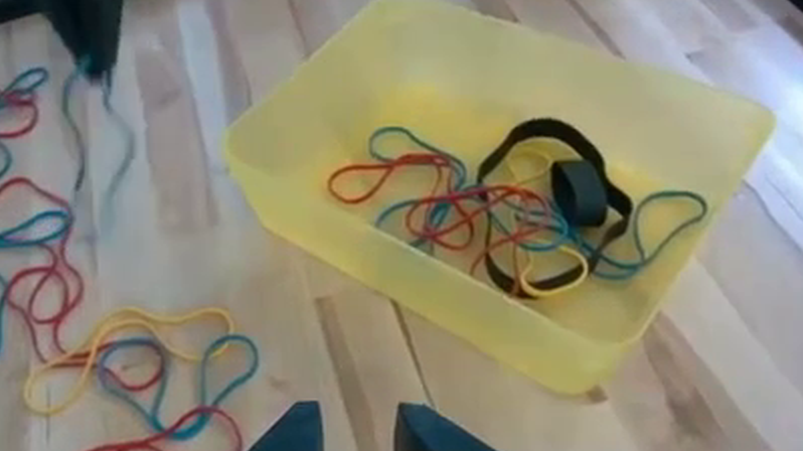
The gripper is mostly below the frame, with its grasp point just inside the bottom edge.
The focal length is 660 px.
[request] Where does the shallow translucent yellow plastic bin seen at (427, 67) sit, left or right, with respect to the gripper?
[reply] Relative to the gripper, the shallow translucent yellow plastic bin is on the right.
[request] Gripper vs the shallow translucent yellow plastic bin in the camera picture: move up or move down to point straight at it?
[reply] As shown by the wrist cam, the gripper reaches the shallow translucent yellow plastic bin in aim by moving up.
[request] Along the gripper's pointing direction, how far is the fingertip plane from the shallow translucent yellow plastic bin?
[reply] Projected onto the approach axis, the distance from the fingertips to the shallow translucent yellow plastic bin comes to 16.5 inches.
